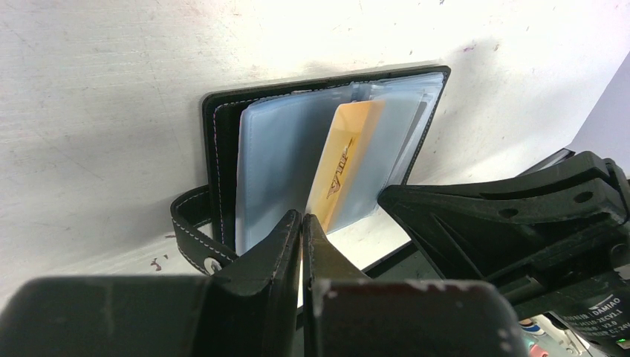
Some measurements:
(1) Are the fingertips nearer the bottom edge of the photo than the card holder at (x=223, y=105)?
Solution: Yes
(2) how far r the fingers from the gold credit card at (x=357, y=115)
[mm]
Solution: Roughly 55 mm
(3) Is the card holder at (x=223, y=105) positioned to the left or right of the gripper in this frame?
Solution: Left
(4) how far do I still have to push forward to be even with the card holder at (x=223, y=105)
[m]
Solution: Roughly 0.017 m
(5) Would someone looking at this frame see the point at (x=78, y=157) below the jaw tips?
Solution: No
